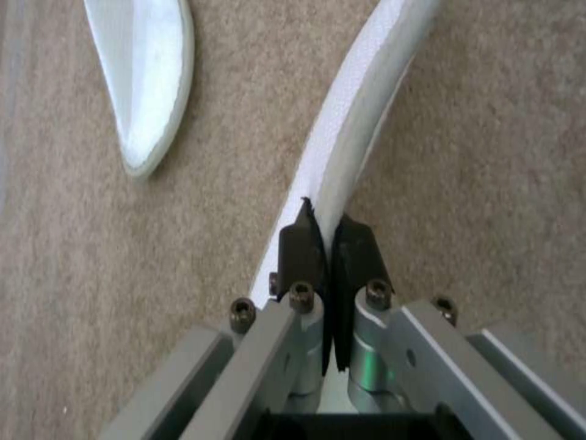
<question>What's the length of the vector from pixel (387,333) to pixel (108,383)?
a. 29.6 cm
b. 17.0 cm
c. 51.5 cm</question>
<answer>a. 29.6 cm</answer>
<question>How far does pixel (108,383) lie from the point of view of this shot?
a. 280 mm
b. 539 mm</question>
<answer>a. 280 mm</answer>
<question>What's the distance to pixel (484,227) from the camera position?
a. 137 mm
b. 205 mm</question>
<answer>a. 137 mm</answer>
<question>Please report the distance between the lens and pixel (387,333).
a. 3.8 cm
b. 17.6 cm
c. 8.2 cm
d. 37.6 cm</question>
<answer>c. 8.2 cm</answer>
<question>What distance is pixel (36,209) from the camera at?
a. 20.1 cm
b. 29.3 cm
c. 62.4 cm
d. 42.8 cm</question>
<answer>d. 42.8 cm</answer>
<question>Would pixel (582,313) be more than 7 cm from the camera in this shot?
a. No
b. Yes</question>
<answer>b. Yes</answer>
